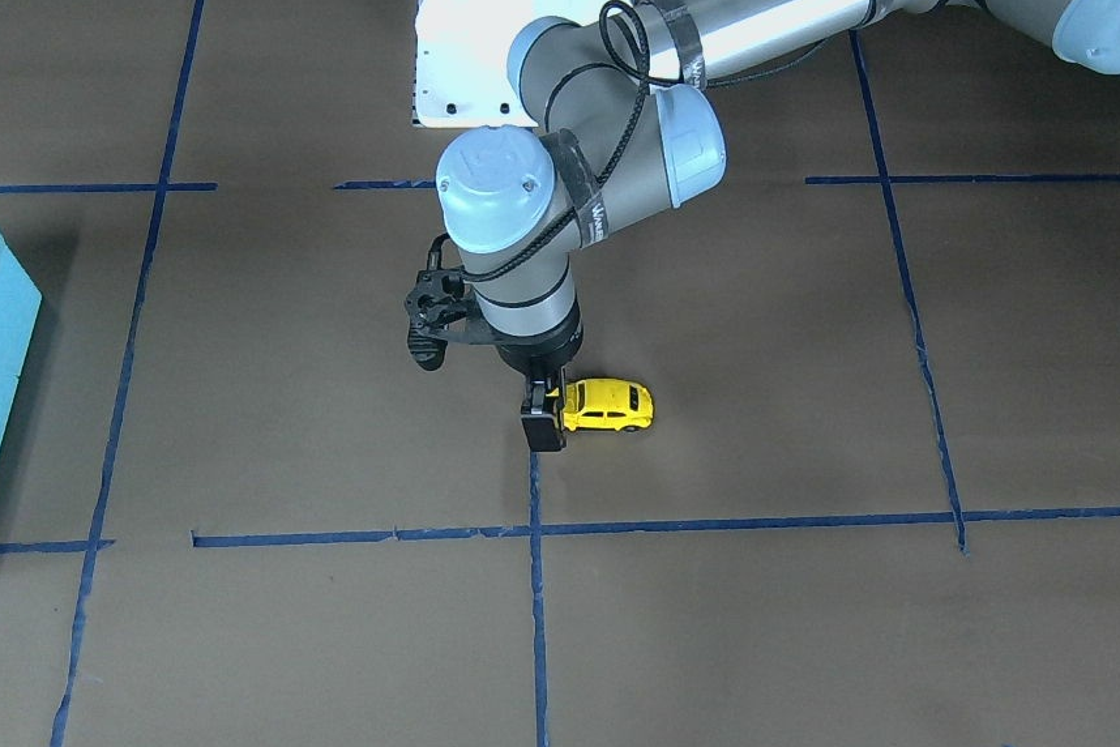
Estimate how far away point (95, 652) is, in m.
0.774
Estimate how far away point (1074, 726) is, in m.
0.782
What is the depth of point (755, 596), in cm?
81.6
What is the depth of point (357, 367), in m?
0.895
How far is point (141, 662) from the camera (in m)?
0.773
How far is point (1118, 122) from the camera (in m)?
1.071
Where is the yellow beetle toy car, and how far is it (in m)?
(591, 404), 0.852 m
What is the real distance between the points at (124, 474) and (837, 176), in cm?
80.3
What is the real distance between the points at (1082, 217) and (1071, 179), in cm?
4.8
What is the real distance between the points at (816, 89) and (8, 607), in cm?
99.1
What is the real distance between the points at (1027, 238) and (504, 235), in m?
0.685
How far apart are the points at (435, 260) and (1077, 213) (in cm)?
73.2
